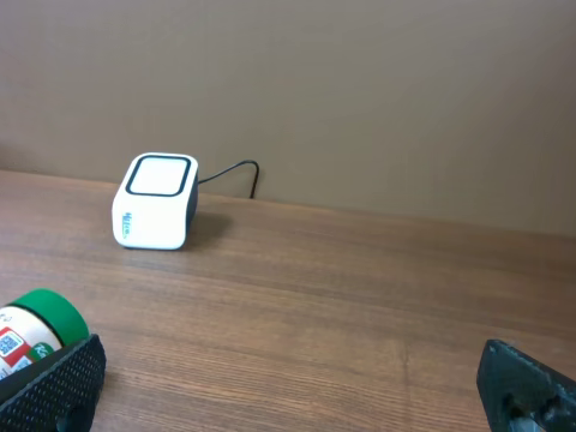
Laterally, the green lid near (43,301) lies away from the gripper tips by 7.3 in to the left.
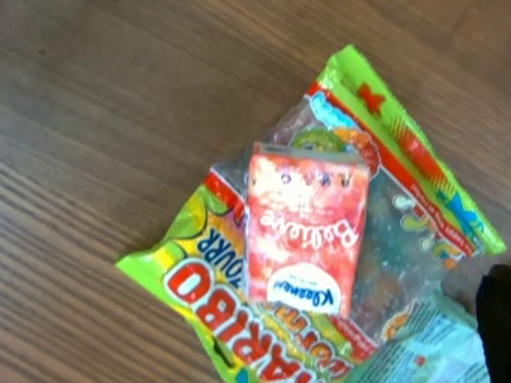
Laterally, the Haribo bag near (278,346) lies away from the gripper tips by 0.8 in to the right.
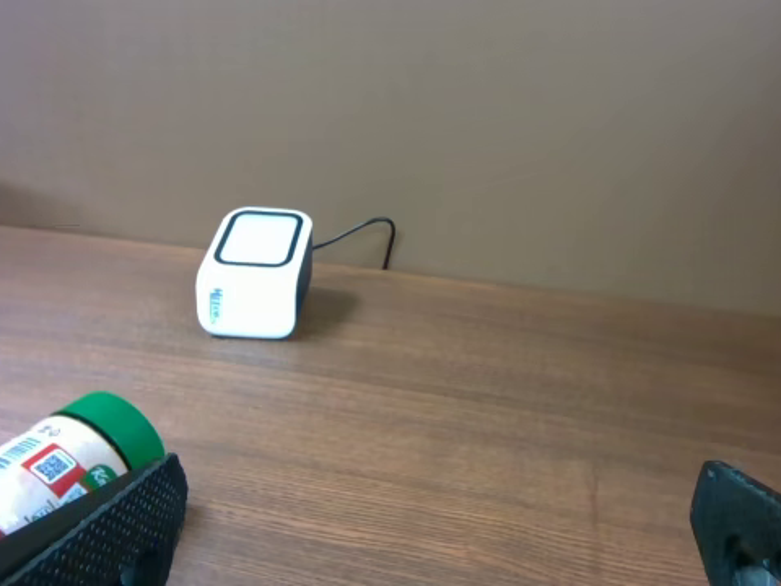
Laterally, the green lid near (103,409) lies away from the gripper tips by 7.3 in to the left.
